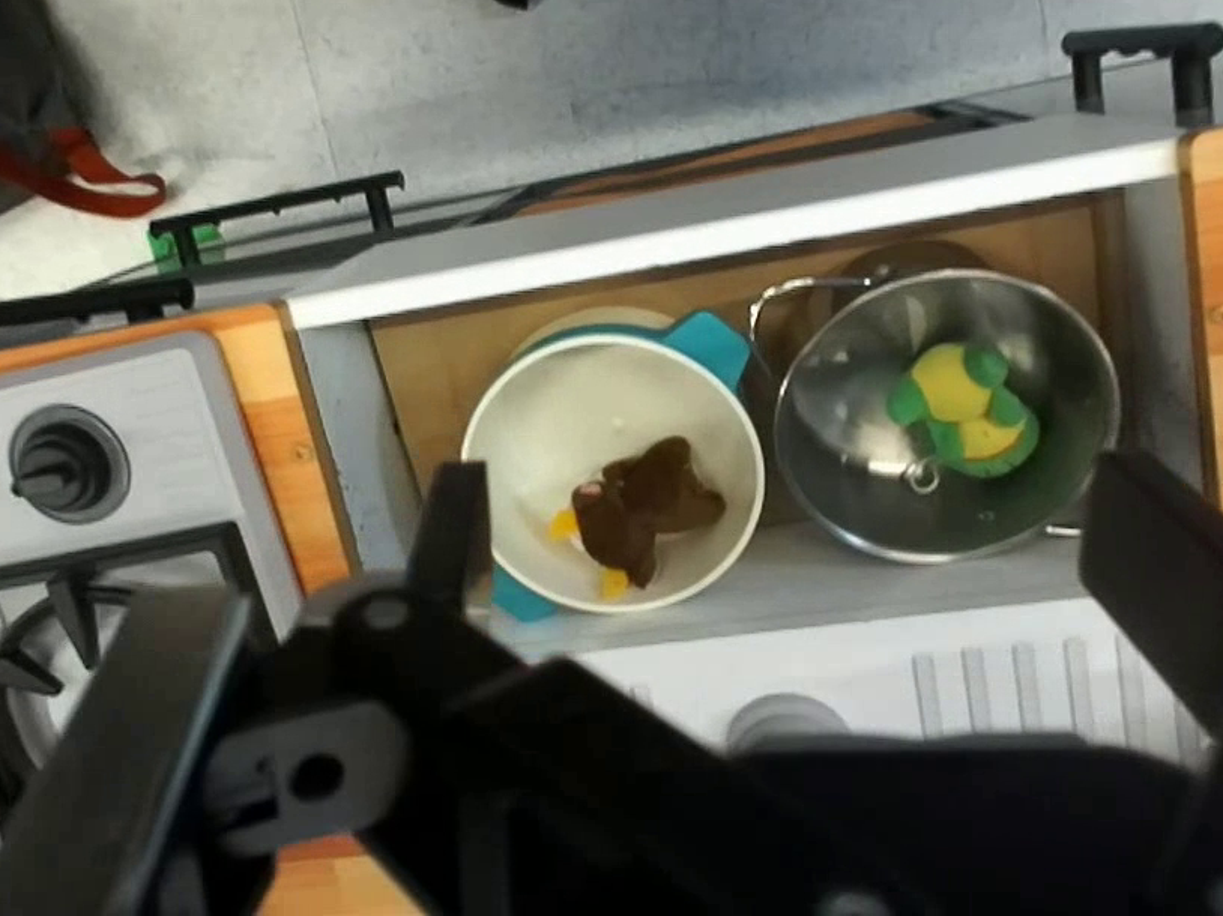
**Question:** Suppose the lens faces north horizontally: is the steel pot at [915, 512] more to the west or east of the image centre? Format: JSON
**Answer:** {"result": "east"}

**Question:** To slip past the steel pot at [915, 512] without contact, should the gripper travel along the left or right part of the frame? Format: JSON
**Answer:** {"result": "left"}

